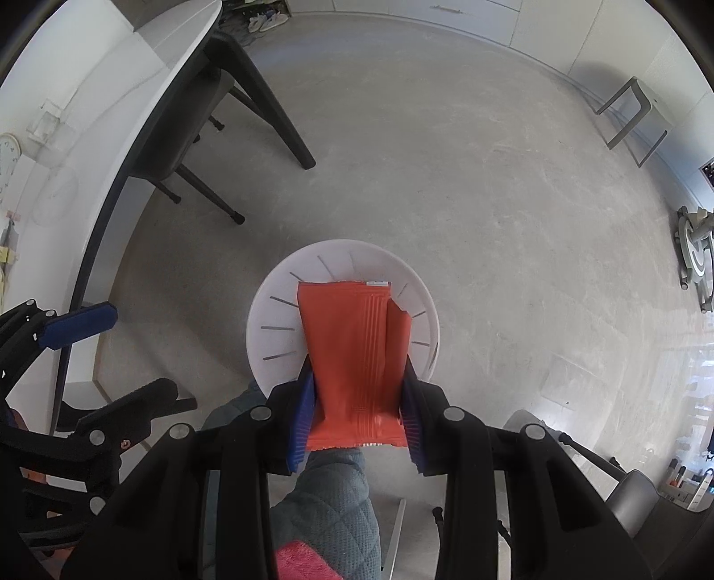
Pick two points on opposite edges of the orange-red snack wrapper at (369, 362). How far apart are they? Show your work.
Physical size ≈ 3.6 cm
Endpoints: (311, 366), (406, 361)
Apparent size = sqrt((406 - 311)^2 + (366 - 361)^2) = 95 px
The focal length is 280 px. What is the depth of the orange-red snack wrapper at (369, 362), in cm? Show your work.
Depth = focal length * physical size / apparent size = 280 * 3.6 / 95 = 10.6 cm
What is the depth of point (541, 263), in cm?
80.7
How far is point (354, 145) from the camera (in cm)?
95.2
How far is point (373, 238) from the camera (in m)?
0.889
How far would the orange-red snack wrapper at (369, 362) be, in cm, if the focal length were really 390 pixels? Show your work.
Depth = focal length * physical size / apparent size = 390 * 3.6 / 95 = 14.8 cm
